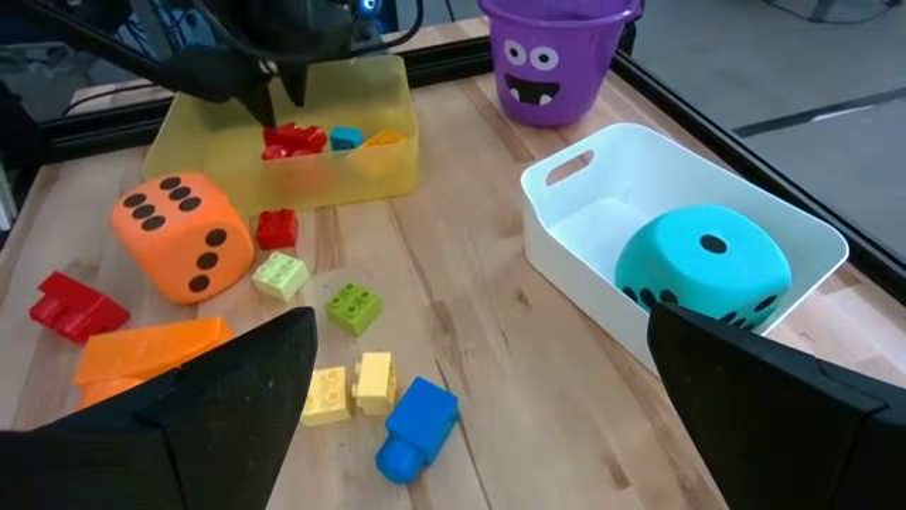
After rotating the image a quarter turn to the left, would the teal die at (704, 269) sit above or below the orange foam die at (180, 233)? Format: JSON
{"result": "above"}

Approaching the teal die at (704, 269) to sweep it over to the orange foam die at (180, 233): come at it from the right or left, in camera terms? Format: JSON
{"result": "right"}

